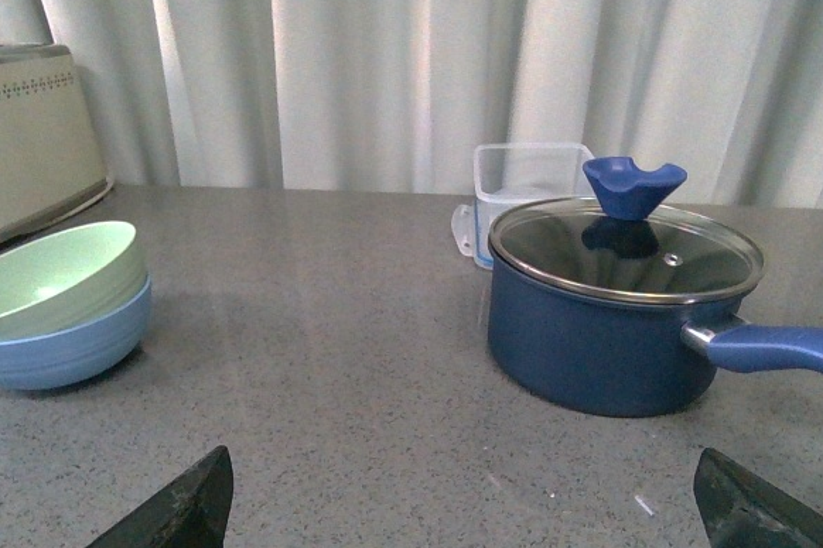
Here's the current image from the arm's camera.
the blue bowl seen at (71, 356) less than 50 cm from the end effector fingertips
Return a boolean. true
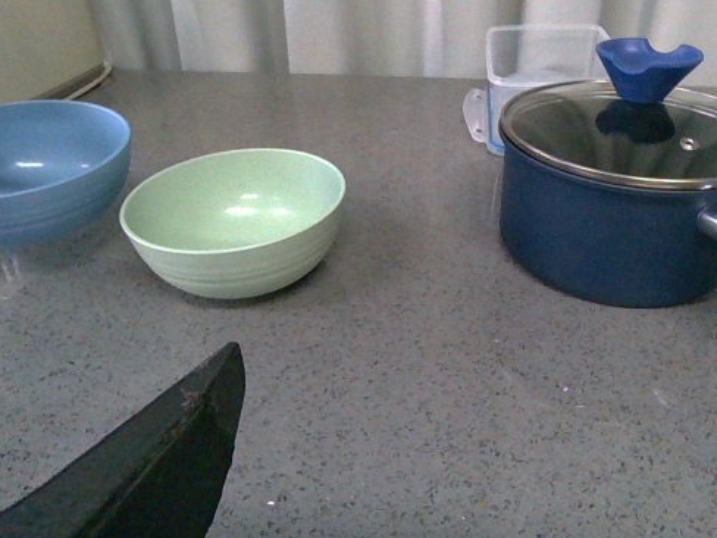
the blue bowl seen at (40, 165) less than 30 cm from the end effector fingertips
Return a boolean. false
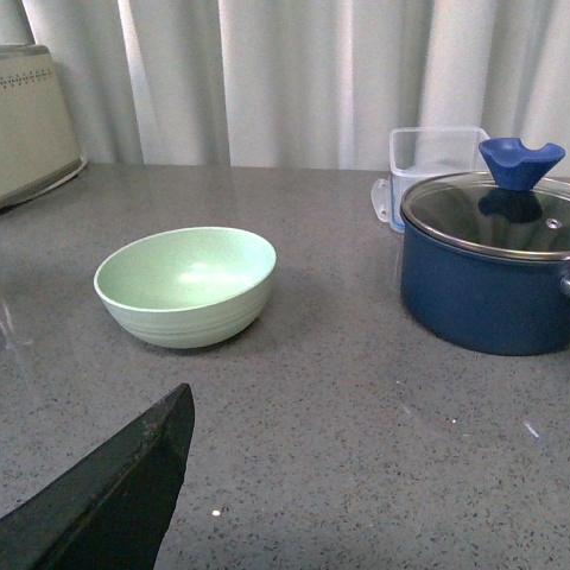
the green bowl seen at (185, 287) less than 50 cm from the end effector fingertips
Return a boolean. true
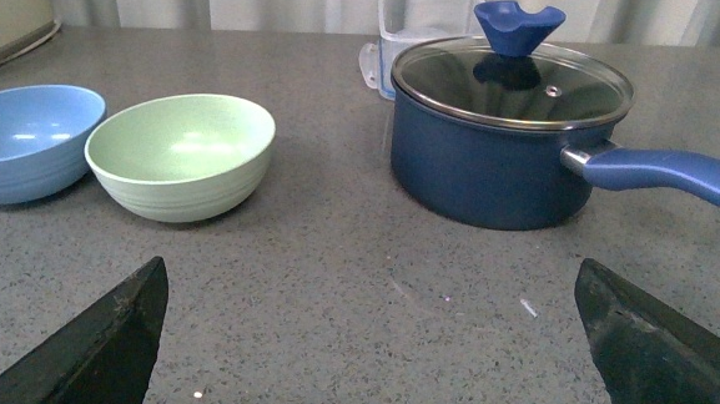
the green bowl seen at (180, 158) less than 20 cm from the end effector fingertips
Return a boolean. false
